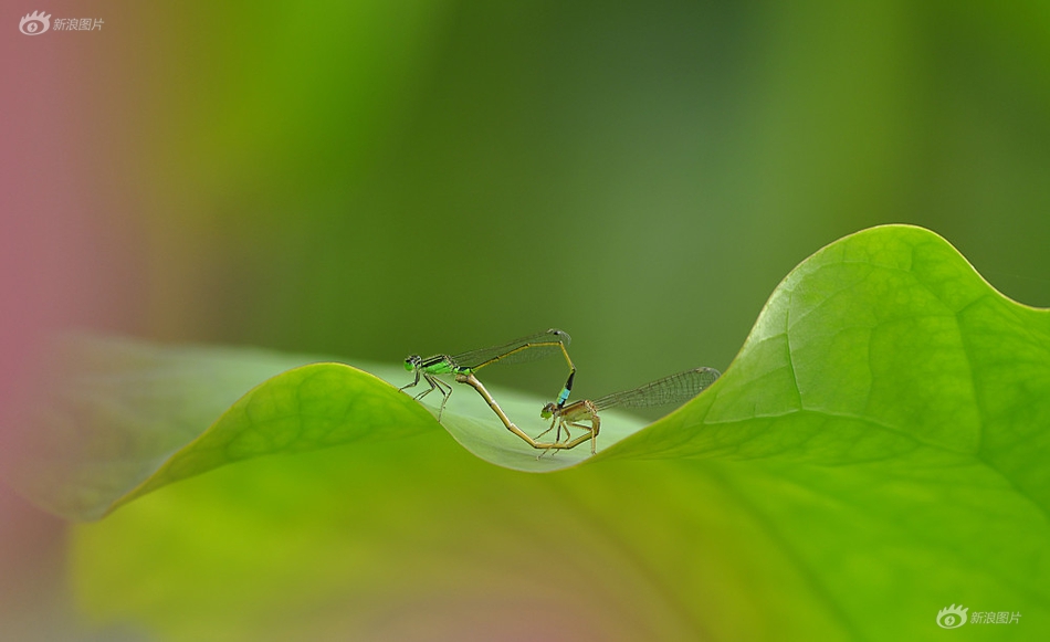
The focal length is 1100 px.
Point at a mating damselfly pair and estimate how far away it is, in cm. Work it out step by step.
Location: (558, 408)
Edges: (406, 368), (711, 383)
Apparent span = √((711 - 406)² + (383 - 368)²) = 305 px
Real span ≈ 3.8 cm
Depth = focal length × real span / apparent span = 1100 × 3.8 / 305 = 13.7 cm
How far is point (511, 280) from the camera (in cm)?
18.1
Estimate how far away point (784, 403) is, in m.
0.08
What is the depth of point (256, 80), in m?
0.17
